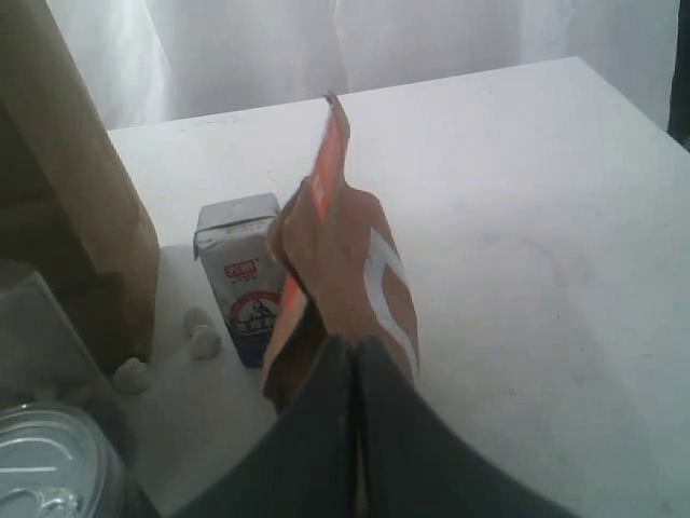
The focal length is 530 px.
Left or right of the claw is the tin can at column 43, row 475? Left, as far as I can tell.
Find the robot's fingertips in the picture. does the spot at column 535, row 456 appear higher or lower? In the picture, the spot at column 535, row 456 appears lower than the robot's fingertips.
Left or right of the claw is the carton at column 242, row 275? Left, as far as I can tell.
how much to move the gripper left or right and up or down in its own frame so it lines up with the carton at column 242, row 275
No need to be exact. It's 6 centimetres left and 5 centimetres down in the gripper's frame.
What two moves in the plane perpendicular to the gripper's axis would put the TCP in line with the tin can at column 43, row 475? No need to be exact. You'd move 10 centimetres left and 6 centimetres down.
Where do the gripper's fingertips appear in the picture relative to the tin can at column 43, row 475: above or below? In the picture, the gripper's fingertips are above the tin can at column 43, row 475.
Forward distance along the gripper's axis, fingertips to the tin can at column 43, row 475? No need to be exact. Looks like 3 centimetres.
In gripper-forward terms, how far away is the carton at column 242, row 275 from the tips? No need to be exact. Approximately 18 centimetres.
